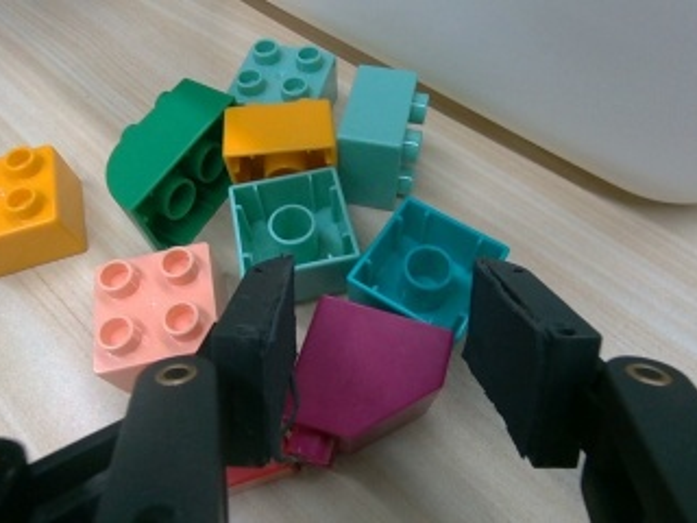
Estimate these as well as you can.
Out of the orange block @ (11, 208) and point (526, 149), the one further from the camera is point (526, 149).
Looking through the camera, the red block @ (301, 449) is about 4 inches away.
distance from the magenta block @ (367, 369) to the orange block @ (11, 208) is roughly 5 inches
The depth at the green block @ (170, 164) is 5 inches.
The z-distance from the camera to the pink block @ (155, 310) is 5 inches.
